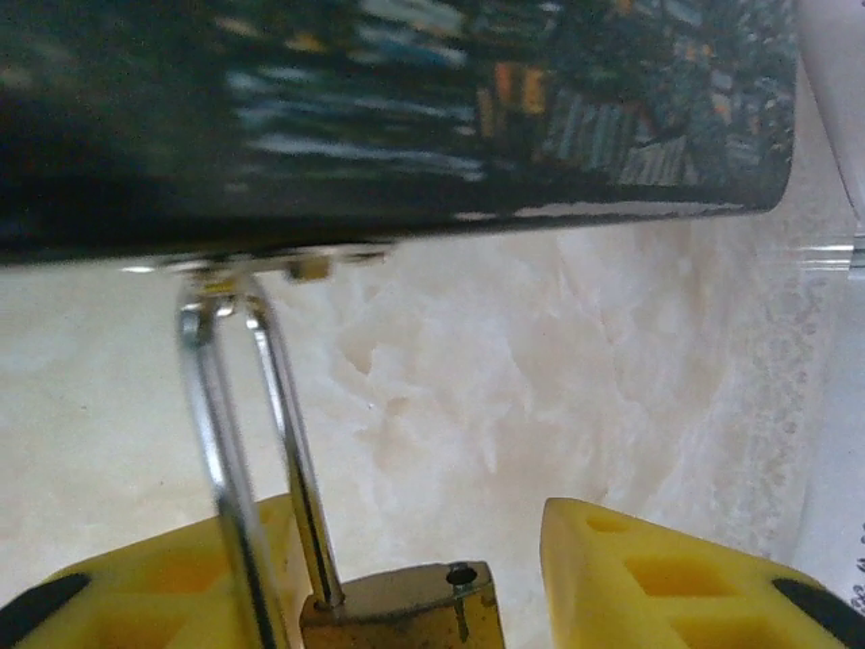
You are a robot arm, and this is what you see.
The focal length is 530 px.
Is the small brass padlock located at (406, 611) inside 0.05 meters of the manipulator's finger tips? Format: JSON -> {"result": true}
